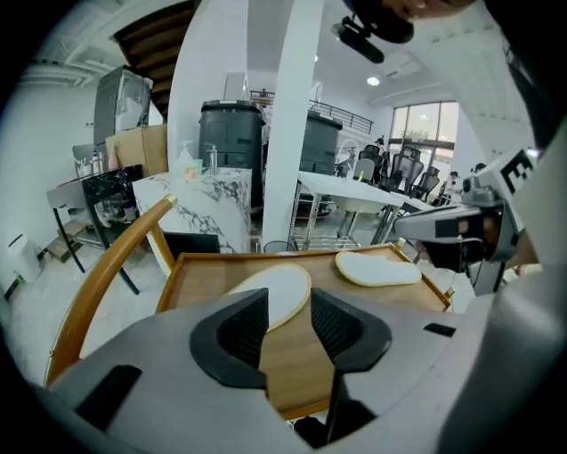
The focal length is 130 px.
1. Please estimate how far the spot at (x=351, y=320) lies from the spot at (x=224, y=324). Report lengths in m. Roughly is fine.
roughly 0.07 metres
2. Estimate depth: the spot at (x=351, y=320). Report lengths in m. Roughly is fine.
roughly 0.06 metres
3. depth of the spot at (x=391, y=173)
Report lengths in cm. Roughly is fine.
roughly 165 centimetres
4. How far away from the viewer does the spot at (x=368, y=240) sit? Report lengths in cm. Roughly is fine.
roughly 135 centimetres
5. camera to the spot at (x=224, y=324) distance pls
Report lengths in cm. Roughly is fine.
roughly 6 centimetres
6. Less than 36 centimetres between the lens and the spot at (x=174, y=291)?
yes
